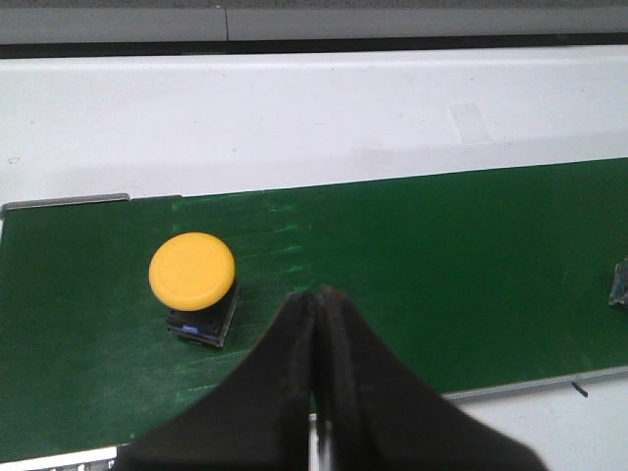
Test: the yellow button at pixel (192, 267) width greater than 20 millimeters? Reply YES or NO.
YES
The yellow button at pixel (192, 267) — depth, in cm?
22.4 centimeters
